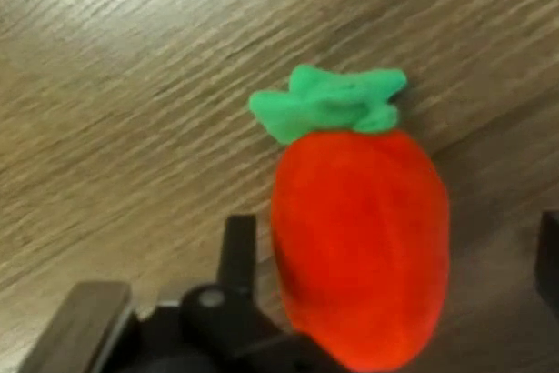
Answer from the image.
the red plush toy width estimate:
4.3 cm.
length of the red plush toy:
7.4 cm.
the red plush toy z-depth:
15.1 cm.
